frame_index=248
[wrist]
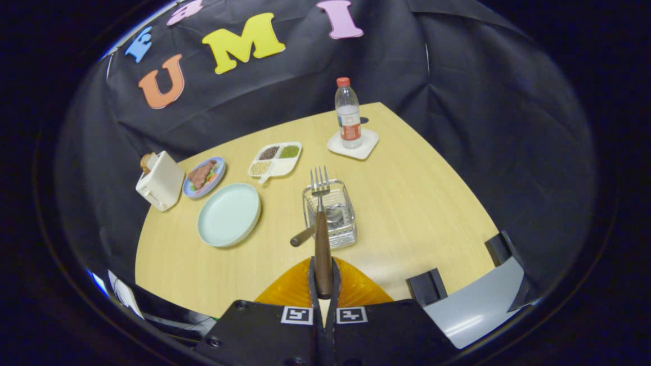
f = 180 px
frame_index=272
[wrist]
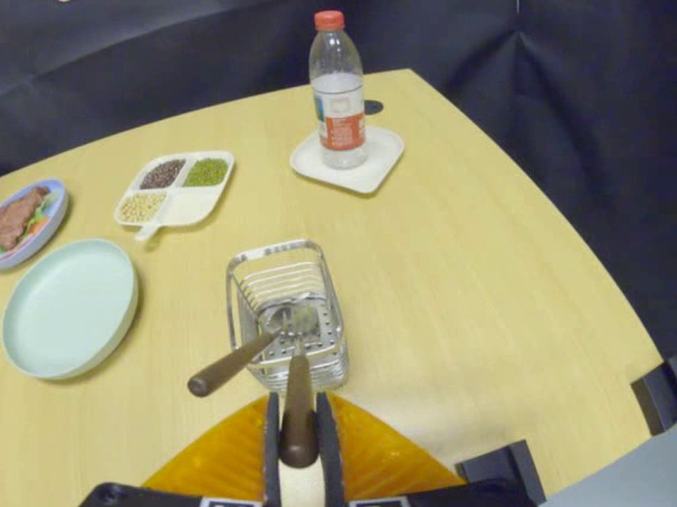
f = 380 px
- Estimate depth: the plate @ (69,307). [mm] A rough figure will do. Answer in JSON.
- {"estimate_mm": 370}
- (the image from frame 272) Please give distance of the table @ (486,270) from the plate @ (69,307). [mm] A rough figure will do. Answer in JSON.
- {"estimate_mm": 467}
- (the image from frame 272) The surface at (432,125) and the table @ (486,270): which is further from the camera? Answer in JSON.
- {"estimate": "surface at (432,125)"}
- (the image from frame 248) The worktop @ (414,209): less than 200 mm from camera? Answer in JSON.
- {"estimate": false}
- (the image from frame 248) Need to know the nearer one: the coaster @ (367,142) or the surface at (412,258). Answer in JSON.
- {"estimate": "surface at (412,258)"}
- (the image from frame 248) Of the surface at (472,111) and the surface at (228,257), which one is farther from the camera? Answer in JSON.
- {"estimate": "surface at (472,111)"}
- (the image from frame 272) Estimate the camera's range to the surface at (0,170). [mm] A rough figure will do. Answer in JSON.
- {"estimate_mm": 695}
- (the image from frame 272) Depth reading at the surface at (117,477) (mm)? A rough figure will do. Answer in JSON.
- {"estimate_mm": 237}
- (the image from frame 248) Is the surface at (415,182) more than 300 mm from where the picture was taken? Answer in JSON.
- {"estimate": true}
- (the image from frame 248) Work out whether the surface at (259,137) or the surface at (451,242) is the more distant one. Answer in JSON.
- {"estimate": "surface at (259,137)"}
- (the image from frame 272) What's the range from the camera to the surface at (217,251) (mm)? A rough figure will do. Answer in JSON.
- {"estimate_mm": 421}
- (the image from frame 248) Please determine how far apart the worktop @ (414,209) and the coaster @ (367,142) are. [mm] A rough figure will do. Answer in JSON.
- {"estimate_mm": 267}
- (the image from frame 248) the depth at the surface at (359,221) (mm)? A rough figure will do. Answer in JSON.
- {"estimate_mm": 343}
